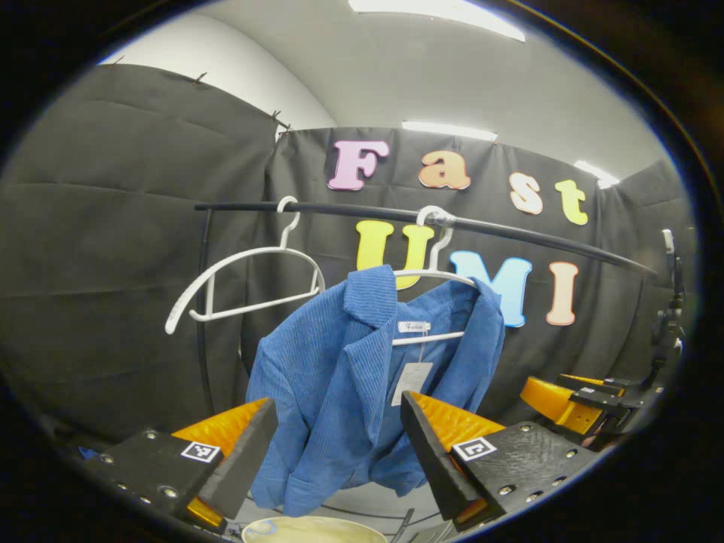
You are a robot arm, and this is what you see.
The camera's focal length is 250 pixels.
> Tell me how far into the scene the point at (277, 290) sits, measured from the camera.
about 104.1 cm
> How far is the blue corduroy jacket at (337, 377) away from the black rail at (495, 226)?
about 29.6 cm
> In this picture, how far from the camera is the point at (146, 175)?
about 55.5 cm
> How far back from the lens is the black rail at (495, 226)?
about 29.3 cm
> Checking: how far is the point at (434, 102) from my camera right now?
about 194.3 cm
> Let me check the distance from the point at (200, 133) to the point at (146, 175).
about 37.3 cm
> Between the blue corduroy jacket at (337, 377) and the point at (200, 133), which is at greater depth?
the point at (200, 133)
> How distant is the point at (277, 290) from the point at (506, 317)?
about 102.7 cm
